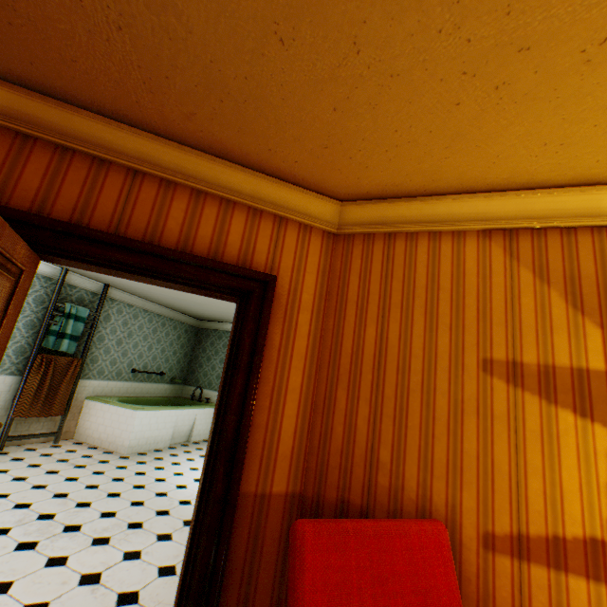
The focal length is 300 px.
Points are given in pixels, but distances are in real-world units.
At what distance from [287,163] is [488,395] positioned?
1.98 meters

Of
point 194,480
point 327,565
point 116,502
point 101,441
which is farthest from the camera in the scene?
point 101,441

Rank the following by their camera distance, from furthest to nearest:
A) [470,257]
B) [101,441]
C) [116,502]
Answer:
[101,441]
[116,502]
[470,257]

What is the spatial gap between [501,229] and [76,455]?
6.90 m

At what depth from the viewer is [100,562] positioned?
265cm

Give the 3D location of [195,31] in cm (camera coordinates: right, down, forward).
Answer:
(-48, -122, 137)

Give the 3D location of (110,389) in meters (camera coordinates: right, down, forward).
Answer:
(-4.40, 1.96, 6.92)

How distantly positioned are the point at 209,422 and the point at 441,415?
740 centimetres

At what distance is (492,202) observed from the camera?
2.07m

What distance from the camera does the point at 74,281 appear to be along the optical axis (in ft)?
19.7

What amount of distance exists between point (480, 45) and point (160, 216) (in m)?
1.93

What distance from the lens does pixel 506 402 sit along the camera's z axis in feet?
5.92

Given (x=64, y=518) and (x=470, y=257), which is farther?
(x=64, y=518)

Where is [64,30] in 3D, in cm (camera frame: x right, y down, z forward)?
(-114, -130, 145)

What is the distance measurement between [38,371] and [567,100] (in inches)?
292

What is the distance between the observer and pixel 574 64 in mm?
1271

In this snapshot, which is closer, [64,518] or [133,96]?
[133,96]

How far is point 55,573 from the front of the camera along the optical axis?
2455mm

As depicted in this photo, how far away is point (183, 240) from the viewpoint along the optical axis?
206cm

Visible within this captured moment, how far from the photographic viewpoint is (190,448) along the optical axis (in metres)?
6.81

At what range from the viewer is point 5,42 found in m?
1.55

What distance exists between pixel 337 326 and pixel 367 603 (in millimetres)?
1473

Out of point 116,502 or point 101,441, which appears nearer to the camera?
point 116,502
